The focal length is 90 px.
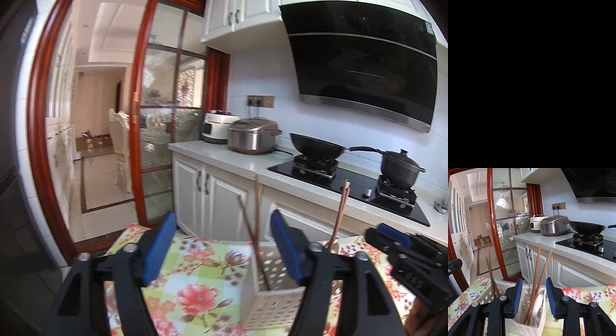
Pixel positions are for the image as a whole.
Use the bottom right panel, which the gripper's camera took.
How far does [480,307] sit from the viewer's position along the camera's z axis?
0.063 m

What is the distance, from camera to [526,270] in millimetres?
1269

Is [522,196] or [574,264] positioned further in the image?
[522,196]

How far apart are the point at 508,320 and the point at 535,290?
89mm

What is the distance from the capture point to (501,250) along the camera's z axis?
1.422 meters

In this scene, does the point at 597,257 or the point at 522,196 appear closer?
the point at 597,257

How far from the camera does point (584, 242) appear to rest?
62.8 cm

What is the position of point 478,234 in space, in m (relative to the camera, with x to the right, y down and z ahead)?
(-3.205, -1.079, 4.939)

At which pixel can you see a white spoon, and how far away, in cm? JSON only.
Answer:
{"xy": [537, 303], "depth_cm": 18.6}

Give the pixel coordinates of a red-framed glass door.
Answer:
(505, 225)

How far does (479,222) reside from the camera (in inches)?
188.73

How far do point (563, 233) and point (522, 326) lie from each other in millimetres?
982

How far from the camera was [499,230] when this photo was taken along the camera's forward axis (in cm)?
133.2

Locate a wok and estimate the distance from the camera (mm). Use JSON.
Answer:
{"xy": [586, 227], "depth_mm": 550}

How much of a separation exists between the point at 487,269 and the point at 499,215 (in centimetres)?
147.6

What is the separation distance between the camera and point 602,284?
0.365 metres

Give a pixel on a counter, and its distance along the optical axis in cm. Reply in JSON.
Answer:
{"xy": [548, 239], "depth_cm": 85.7}

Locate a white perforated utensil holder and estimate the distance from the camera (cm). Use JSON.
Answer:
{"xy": [528, 329], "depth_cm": 15.0}

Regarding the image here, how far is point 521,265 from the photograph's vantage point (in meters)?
1.370

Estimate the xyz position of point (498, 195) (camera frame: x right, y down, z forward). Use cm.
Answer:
(-50.4, -86.1, 117.3)

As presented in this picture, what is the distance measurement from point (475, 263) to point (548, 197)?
9.104 ft

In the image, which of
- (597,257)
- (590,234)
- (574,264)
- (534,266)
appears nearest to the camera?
(597,257)
